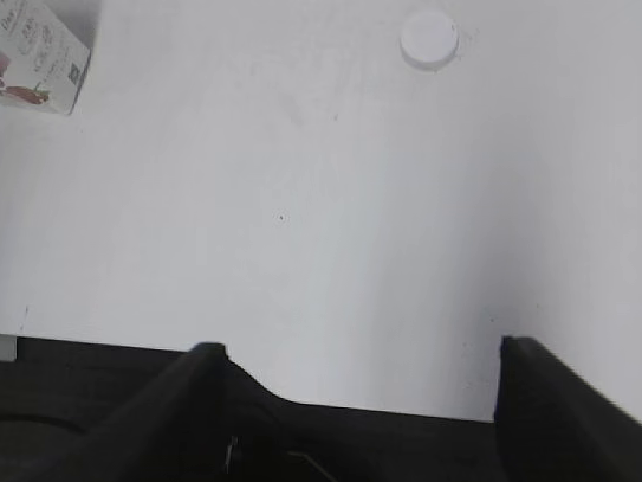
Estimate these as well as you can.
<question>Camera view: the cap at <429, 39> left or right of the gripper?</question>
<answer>Right</answer>
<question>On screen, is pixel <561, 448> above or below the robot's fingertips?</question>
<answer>Below</answer>
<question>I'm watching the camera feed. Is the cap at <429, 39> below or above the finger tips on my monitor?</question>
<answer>Above</answer>
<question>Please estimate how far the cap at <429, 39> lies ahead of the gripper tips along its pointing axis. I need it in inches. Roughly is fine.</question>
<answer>About 13 in</answer>
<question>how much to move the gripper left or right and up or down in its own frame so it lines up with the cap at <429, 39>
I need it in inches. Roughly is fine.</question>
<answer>Right by 2 in / up by 2 in</answer>
